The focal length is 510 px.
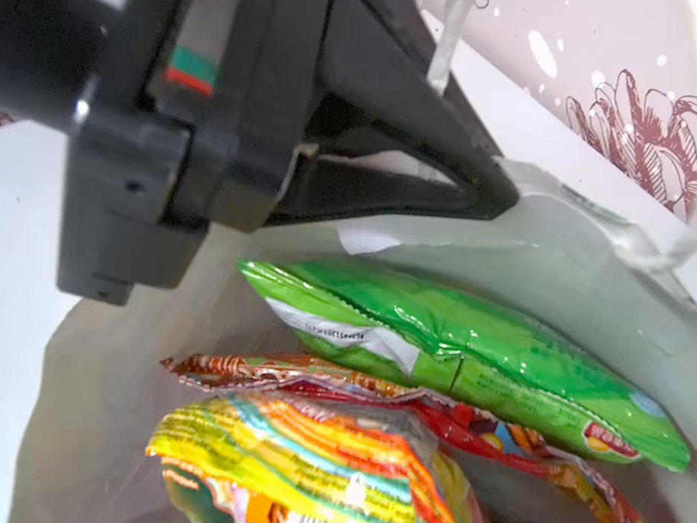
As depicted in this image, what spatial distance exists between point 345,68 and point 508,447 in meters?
0.14

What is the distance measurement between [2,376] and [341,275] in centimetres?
36.4

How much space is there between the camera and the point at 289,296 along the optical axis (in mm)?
190

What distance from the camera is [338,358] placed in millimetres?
197

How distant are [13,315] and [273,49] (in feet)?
1.53

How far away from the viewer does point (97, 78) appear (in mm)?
79

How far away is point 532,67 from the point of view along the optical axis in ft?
2.20

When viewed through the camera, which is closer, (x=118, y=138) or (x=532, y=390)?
(x=118, y=138)

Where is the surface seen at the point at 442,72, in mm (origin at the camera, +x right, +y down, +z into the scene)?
(23, -42, 121)

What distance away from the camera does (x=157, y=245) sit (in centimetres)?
9.9

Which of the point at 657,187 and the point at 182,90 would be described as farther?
the point at 657,187

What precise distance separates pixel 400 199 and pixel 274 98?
66 mm

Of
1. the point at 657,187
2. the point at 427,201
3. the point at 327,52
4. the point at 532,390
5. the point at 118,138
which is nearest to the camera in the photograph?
the point at 118,138

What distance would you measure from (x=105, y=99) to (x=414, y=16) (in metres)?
0.07

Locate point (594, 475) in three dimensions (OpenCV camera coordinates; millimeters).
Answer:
(93, 75, 177)

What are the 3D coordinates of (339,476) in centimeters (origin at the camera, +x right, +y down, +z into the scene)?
(-0.1, 4.3, 11.0)

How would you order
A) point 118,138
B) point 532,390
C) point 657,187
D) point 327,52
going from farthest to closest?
point 657,187
point 532,390
point 327,52
point 118,138

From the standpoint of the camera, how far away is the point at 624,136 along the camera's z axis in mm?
582

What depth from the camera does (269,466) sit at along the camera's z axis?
117mm

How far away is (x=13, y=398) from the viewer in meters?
0.43

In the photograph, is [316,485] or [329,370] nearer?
[316,485]

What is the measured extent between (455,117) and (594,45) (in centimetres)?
57.3

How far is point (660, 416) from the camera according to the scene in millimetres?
169
